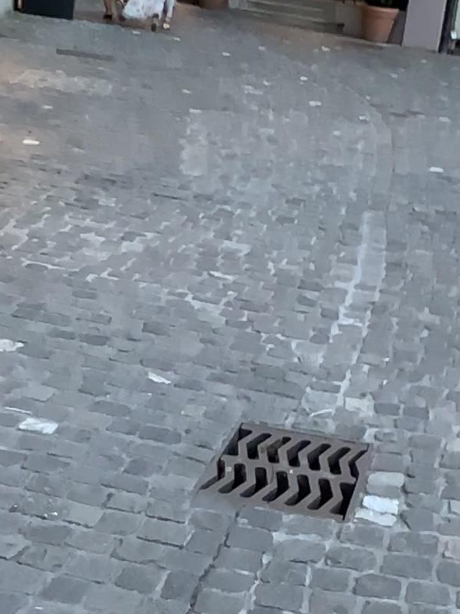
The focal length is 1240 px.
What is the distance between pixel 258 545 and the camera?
2724 millimetres

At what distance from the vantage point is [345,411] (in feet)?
11.7

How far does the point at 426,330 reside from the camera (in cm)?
436

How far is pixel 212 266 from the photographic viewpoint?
15.8 feet

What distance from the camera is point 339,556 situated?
271 centimetres

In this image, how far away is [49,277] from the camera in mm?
4436

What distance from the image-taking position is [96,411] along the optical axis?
11.0ft
